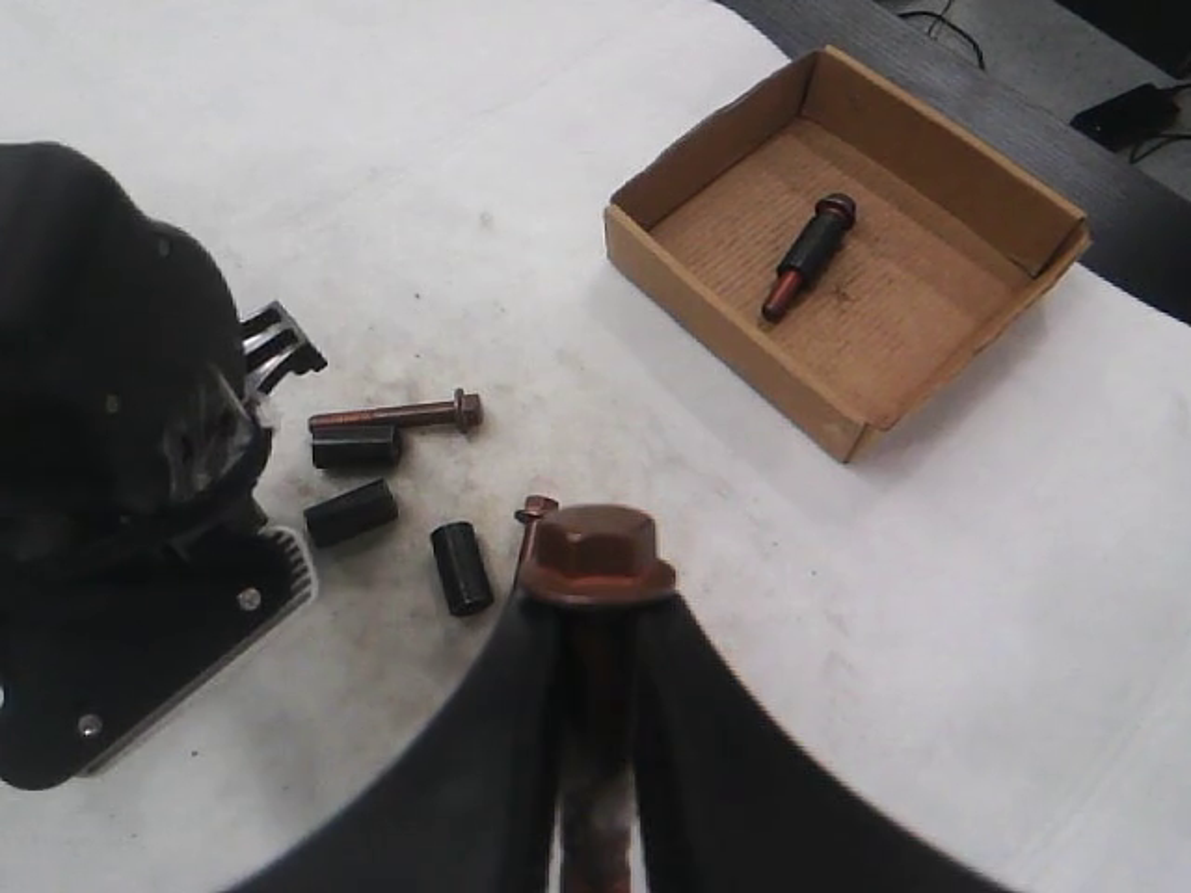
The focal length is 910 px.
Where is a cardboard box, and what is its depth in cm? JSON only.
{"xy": [961, 240], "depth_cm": 45.1}
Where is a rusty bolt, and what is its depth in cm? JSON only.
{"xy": [592, 553], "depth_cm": 10.8}
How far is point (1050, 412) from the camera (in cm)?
40.9
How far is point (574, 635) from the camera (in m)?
0.107
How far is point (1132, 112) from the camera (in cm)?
142.9
